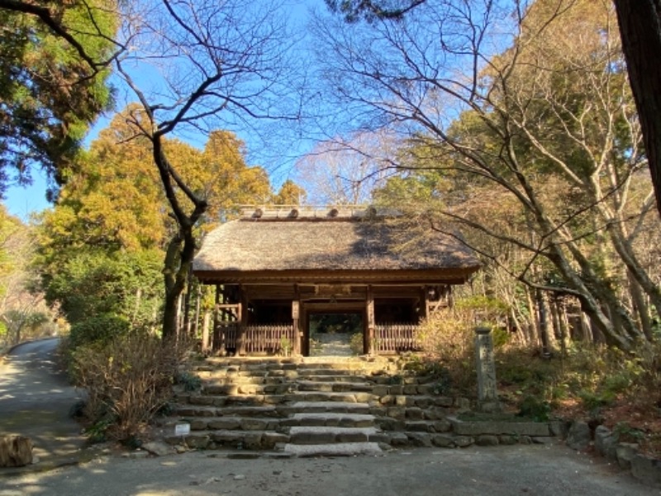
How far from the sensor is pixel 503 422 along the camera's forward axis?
680cm

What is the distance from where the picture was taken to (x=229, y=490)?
443 centimetres

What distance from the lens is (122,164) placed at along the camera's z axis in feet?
62.4

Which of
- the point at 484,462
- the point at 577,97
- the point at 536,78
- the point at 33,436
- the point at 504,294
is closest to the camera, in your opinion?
the point at 484,462

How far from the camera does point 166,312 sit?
358 inches

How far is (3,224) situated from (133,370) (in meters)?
12.8

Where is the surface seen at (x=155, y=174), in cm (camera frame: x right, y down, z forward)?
(-756, -320, 1945)

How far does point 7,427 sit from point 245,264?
6423mm

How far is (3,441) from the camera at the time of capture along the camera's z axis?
532cm

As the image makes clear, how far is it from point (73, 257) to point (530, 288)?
17.5 metres

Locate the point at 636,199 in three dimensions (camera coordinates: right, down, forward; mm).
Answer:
(9448, -1492, 13875)

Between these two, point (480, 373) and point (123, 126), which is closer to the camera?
point (480, 373)

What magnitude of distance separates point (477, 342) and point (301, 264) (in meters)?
5.87

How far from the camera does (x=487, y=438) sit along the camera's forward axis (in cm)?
666

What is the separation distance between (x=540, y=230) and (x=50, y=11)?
30.4 ft

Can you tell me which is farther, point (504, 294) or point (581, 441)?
point (504, 294)

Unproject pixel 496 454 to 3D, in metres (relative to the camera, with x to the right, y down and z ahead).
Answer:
(2.22, 2.75, 6.01)

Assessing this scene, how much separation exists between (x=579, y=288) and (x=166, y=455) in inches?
296

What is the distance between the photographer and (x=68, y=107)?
7.38 metres

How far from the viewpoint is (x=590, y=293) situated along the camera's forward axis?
874cm

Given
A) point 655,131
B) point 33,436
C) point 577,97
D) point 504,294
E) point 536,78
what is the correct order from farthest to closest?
point 504,294 → point 577,97 → point 536,78 → point 33,436 → point 655,131

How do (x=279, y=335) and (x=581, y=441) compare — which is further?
(x=279, y=335)

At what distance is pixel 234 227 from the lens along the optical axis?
50.0 feet
